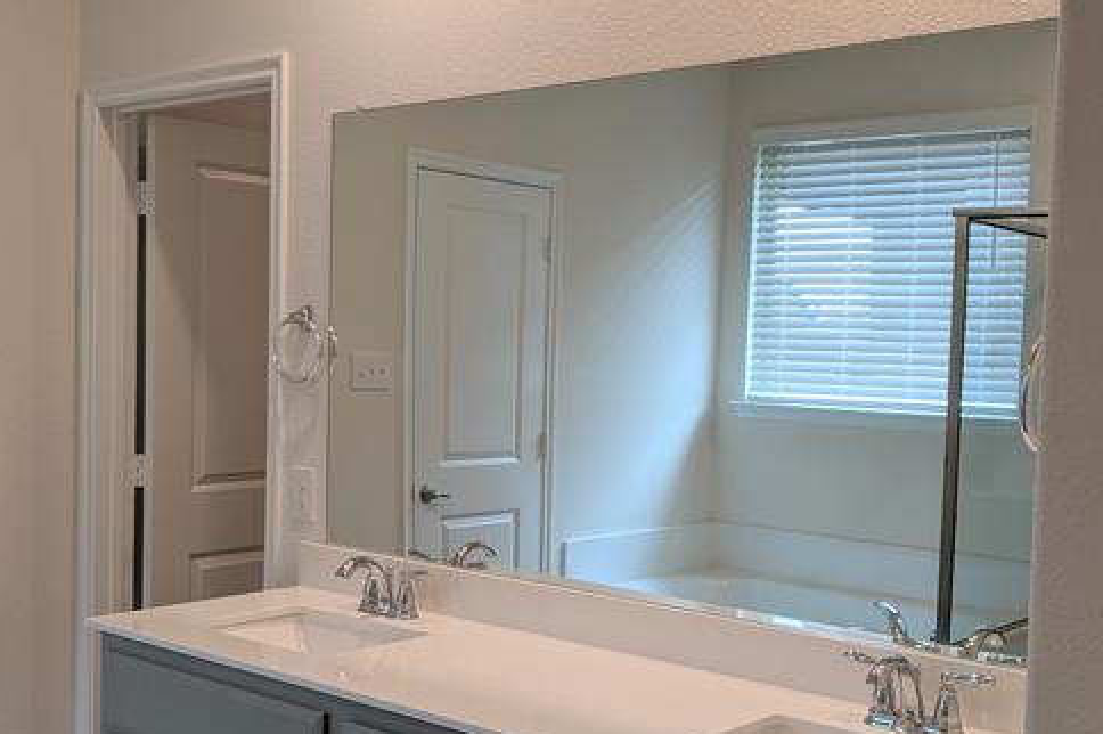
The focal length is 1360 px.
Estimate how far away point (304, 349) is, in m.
3.038
